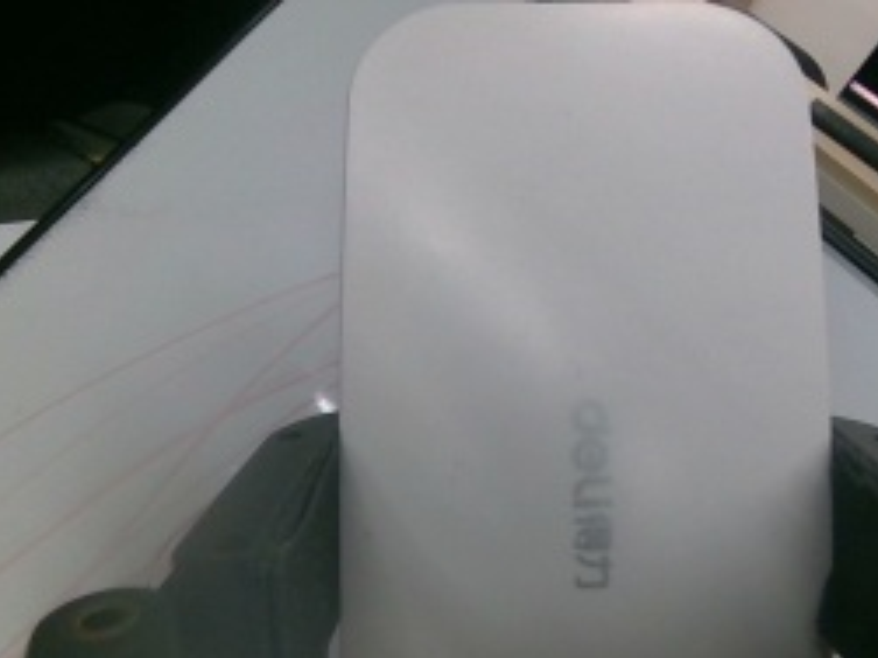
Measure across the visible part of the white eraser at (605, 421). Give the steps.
Real size ~ 5.8 cm
Opposite edges: (344, 421), (827, 421)
Apparent size = 827 - 344 = 483 px
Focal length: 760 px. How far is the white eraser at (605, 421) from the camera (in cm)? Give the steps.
Distance = focal length * real size / apparent size = 760 * 5.8 / 483 = 9.1 cm
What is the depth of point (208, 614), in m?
0.067
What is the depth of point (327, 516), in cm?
8.3
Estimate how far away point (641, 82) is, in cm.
9.7
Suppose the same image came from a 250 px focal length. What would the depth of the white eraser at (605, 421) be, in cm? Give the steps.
Distance = focal length * real size / apparent size = 250 * 5.8 / 483 = 3.0 cm
